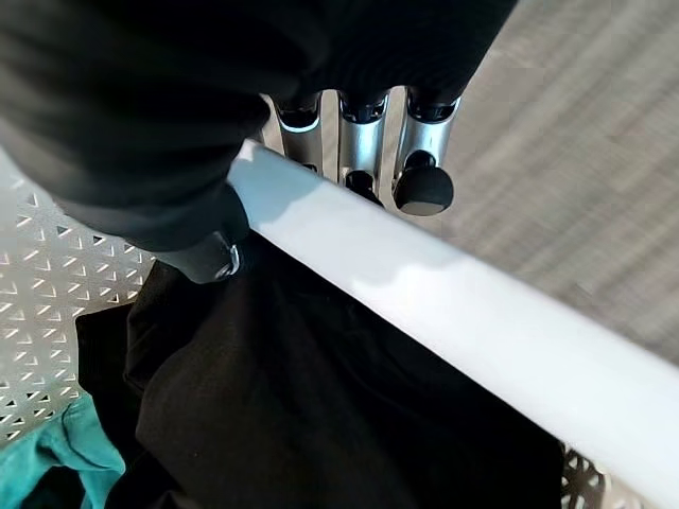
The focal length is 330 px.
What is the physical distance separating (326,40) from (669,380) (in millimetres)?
94

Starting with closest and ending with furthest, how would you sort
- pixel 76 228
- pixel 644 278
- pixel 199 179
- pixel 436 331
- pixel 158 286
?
pixel 199 179, pixel 436 331, pixel 158 286, pixel 76 228, pixel 644 278

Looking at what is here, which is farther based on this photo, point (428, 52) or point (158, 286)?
point (158, 286)

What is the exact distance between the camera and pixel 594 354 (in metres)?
0.072

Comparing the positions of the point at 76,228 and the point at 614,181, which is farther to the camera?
the point at 614,181

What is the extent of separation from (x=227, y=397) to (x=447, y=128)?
4.54 inches

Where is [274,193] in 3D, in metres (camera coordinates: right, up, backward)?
(-0.014, 0.022, -0.094)

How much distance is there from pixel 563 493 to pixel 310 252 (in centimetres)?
11.4

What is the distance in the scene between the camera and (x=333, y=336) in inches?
4.80

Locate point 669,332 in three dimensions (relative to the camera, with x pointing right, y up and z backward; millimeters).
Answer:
(594, -107, -569)

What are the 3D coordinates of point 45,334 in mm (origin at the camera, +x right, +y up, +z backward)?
(-157, -36, -189)

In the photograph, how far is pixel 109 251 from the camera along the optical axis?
0.187 metres

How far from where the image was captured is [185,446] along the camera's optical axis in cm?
11.4

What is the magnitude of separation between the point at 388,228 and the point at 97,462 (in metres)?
0.244

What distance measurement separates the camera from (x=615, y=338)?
0.073 metres

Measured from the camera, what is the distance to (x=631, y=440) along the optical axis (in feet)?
0.224

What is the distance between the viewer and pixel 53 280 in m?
0.179

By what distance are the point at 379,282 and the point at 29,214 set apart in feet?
0.580

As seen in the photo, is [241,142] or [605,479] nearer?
[241,142]

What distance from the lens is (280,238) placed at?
93mm

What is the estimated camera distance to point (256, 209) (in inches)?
3.73

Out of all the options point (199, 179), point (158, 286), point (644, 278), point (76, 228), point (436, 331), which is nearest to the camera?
point (199, 179)

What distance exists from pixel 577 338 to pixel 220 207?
85mm
